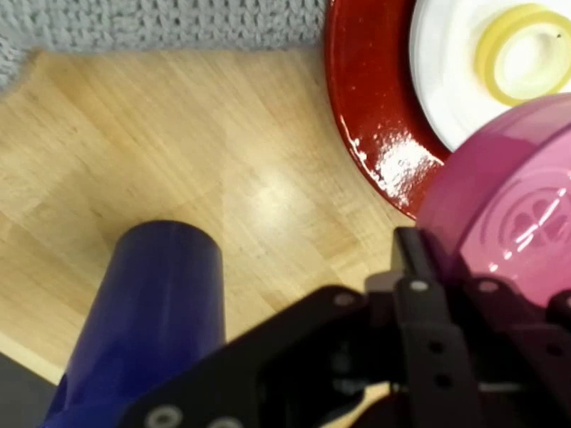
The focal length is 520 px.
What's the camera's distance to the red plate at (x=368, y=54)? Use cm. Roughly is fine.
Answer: About 24 cm
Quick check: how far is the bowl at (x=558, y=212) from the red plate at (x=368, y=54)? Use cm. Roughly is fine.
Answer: About 11 cm
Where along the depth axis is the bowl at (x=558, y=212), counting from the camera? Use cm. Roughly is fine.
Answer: About 19 cm
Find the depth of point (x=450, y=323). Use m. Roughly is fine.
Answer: About 0.11 m
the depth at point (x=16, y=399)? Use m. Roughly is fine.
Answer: About 2.13 m
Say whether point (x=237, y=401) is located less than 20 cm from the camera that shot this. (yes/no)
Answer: Yes
